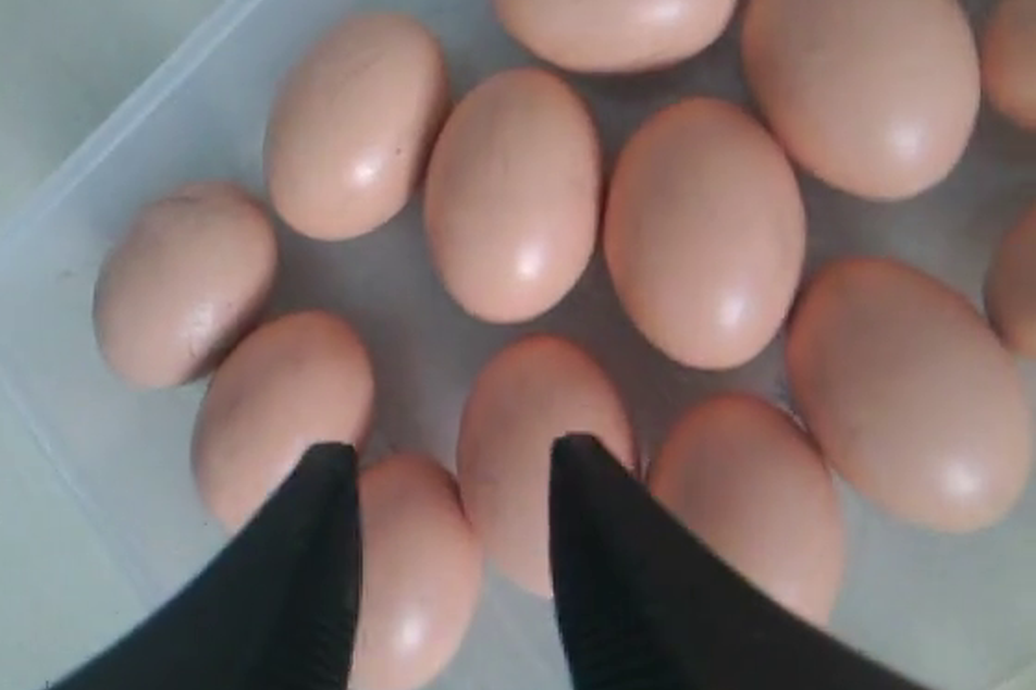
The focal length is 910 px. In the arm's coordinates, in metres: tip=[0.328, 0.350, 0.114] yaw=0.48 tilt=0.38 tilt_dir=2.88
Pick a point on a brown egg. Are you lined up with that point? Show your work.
Brown egg: at (705, 222)
Going straight down, the gripper lands at: (554, 361)
Offset right in the picture: about 0.031 m
Offset up in the picture: about 0.033 m
Picture right, in the arm's axes = (cos(yaw), sin(yaw)) = (cos(0.48), sin(0.48)) = (0.887, 0.462)
Picture up, in the arm's axes = (-sin(yaw), cos(yaw)) = (-0.462, 0.887)
Move = offset right * picture right + offset up * picture up = 0.031 * (0.887, 0.462) + 0.033 * (-0.462, 0.887) = (0.012, 0.044) m
New position = tip + move = (0.328, 0.350) + (0.012, 0.044) = (0.340, 0.394) m
Length of the move = sqrt(0.012^2 + 0.044^2) = 0.046 m
Lined up (within 0.02 m)? 0.046 >= 0.02, so no
